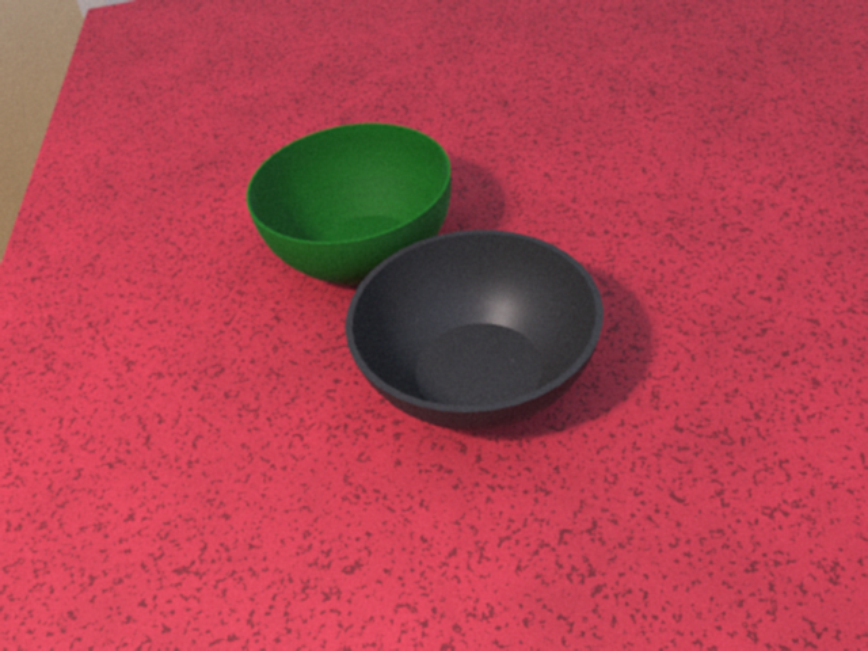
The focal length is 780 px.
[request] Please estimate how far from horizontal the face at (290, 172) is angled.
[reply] ~78°
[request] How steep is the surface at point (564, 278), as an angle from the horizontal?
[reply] ~73°
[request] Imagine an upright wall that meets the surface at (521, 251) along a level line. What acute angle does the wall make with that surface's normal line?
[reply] ~77°
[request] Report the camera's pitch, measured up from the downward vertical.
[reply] ~45°
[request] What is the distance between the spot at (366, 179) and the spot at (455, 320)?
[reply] ~4.7 in
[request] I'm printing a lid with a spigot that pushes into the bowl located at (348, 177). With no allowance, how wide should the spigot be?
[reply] ~4.0 in
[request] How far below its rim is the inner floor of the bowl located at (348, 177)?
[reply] ~1.8 in
